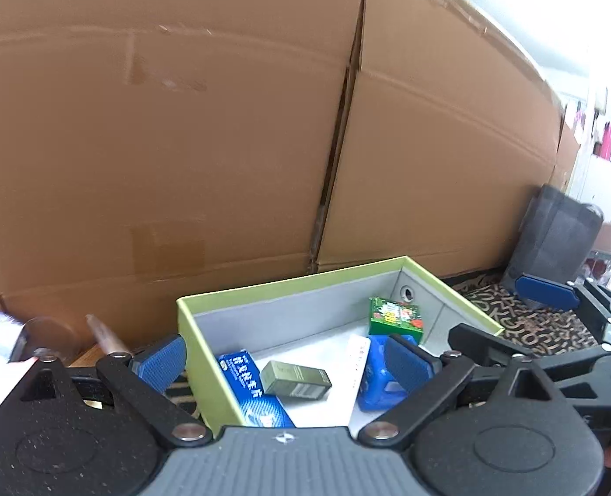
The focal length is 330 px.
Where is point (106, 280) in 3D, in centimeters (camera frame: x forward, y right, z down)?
(24.7, -17.4, 2.8)

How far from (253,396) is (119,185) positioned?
208 mm

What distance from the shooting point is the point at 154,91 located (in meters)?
0.205

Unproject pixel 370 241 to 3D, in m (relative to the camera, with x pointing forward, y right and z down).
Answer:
(0.393, 0.079, -0.008)

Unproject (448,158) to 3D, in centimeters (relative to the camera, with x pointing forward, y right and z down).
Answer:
(40.6, 19.7, -12.3)

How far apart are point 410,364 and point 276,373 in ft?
0.588

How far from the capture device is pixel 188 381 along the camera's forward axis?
10.70 inches

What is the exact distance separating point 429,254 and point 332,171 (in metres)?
0.247

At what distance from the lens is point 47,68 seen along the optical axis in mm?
148

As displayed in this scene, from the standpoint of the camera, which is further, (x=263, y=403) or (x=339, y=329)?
(x=339, y=329)

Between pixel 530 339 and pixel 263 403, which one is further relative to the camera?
pixel 530 339

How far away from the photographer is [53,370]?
0.071 metres

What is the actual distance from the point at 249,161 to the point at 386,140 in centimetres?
15.7

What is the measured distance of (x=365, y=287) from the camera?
0.375 meters

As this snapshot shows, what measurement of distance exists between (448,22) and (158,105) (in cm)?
35.2

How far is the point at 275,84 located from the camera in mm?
255

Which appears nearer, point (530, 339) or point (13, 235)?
point (13, 235)

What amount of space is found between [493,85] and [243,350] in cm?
50.9

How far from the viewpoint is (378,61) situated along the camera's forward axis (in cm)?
28.6

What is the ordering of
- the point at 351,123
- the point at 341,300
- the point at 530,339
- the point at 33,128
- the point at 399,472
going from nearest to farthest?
the point at 399,472 → the point at 33,128 → the point at 351,123 → the point at 341,300 → the point at 530,339

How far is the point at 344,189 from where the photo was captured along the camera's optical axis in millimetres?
338

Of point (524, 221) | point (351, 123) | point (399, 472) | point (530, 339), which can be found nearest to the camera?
point (399, 472)

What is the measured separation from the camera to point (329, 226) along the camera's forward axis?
35.0 centimetres
